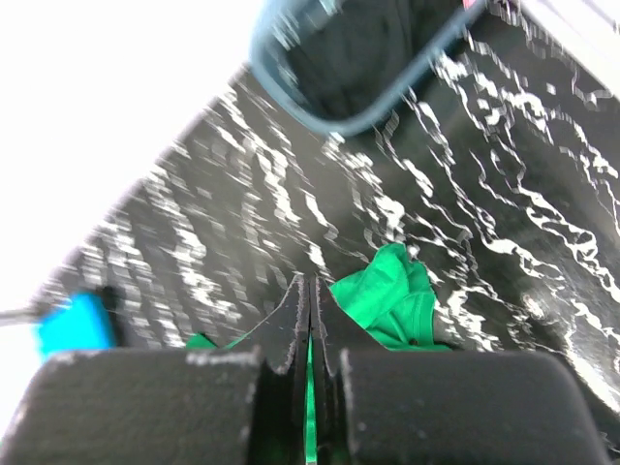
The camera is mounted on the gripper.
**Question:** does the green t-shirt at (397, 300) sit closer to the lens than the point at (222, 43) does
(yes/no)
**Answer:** yes

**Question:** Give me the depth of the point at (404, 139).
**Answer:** Somewhere near 49.7 cm.

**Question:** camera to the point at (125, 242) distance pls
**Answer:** Looks like 75.9 cm.

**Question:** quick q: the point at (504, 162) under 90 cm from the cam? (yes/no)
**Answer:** yes

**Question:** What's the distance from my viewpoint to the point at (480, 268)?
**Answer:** The depth is 44.4 cm.

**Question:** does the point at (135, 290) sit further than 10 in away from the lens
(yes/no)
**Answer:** yes

